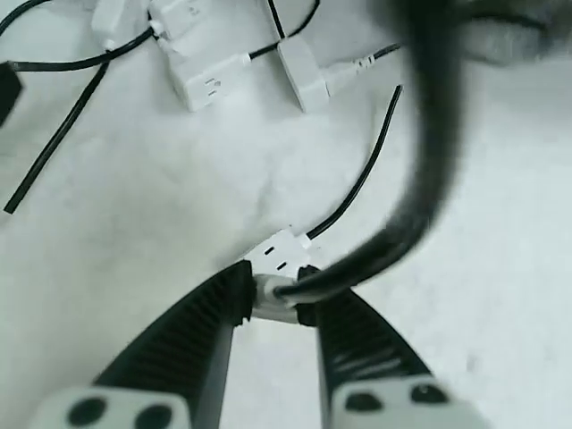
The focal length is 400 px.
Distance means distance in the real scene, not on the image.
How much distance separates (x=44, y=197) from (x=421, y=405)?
0.900 feet

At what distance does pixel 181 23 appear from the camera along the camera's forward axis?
0.979ft

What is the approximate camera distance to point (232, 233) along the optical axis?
10.44 inches

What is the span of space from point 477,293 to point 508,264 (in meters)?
0.029

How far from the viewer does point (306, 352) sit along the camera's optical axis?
243mm

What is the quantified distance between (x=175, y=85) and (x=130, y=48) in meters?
0.049

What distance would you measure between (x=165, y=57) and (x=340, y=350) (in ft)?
0.895

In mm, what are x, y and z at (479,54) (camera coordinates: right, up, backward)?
(147, 116, -303)

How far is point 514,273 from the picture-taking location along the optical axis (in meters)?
0.255

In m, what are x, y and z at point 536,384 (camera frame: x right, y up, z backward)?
(0.150, -0.103, -0.238)

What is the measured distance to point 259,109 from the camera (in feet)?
0.957

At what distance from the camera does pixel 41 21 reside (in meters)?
0.317

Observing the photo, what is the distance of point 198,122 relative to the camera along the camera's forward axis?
0.289m

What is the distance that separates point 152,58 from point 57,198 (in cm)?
12.3

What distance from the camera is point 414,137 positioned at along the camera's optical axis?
283mm

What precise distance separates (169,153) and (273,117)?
77 millimetres

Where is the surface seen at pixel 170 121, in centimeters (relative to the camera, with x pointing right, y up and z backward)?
(-7.9, 6.2, -28.9)

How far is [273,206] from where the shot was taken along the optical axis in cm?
26.9
